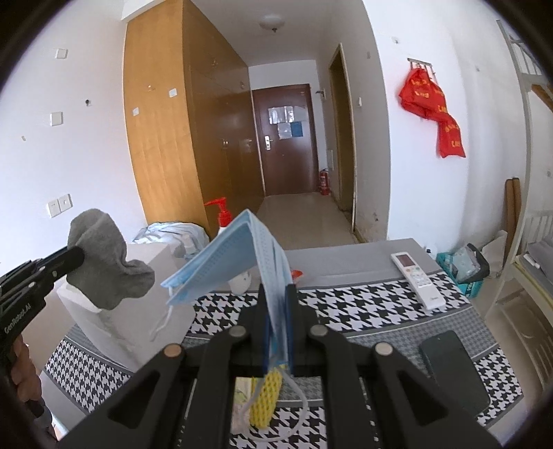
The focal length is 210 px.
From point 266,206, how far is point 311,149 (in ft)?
4.32

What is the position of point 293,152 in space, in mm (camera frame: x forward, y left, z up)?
(3580, -296, 1468)

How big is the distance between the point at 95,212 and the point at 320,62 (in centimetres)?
371.0

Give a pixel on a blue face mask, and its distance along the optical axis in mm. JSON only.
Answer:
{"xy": [238, 256], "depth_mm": 144}

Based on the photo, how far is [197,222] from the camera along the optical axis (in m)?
1.52

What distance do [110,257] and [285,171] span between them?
3784mm

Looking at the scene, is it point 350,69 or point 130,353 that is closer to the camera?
point 130,353

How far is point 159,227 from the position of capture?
4.884ft

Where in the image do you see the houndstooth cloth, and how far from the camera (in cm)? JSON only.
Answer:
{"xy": [362, 304], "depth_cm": 35.7}

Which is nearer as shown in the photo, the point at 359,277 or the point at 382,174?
the point at 359,277

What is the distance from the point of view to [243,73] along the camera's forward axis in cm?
262.4

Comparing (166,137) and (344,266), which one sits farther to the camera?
(166,137)

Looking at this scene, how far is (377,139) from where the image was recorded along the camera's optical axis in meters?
1.24

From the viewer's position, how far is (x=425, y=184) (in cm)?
112.9

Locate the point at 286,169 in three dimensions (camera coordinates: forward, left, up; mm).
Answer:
(3718, -169, 1197)

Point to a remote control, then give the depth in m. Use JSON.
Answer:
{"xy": [418, 280], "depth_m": 0.355}

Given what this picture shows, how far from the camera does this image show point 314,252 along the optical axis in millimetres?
546

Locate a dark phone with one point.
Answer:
(453,366)

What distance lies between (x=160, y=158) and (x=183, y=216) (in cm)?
48.9

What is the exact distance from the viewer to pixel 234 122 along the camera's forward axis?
2212mm

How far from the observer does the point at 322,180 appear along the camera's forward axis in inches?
139.97
